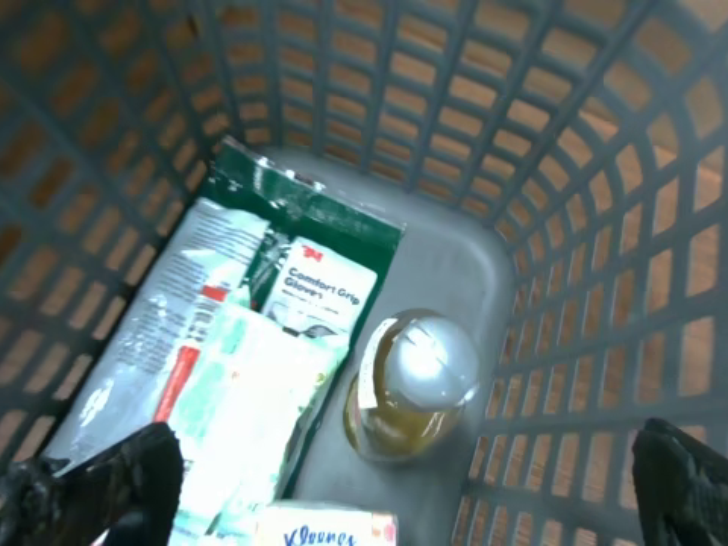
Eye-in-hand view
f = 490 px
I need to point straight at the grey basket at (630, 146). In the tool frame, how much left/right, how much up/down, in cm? It's 10.5 centimeters right and 2.5 centimeters up.
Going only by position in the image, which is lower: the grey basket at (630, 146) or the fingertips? The fingertips are lower in the image.
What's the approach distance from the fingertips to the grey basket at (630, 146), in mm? The grey basket at (630, 146): 165 millimeters.
